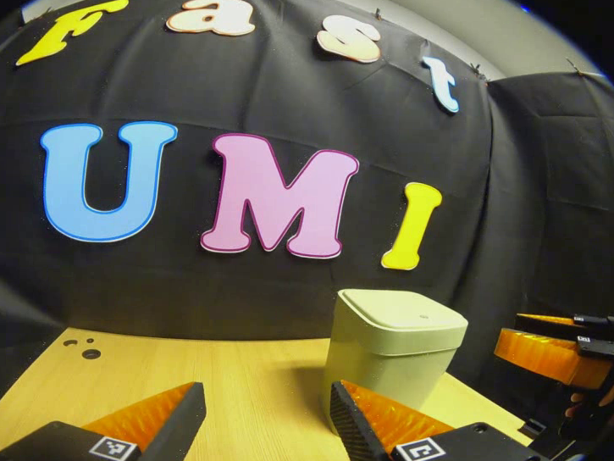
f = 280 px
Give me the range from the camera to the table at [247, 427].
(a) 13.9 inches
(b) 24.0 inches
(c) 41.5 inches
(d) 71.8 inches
a
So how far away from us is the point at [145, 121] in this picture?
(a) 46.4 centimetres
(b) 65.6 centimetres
a
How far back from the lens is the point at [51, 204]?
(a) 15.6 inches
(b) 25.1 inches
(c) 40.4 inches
a
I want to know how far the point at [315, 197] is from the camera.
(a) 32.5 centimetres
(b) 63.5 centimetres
b
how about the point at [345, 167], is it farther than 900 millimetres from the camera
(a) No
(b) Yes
a
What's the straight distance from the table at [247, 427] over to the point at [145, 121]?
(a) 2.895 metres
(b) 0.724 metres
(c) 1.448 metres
b
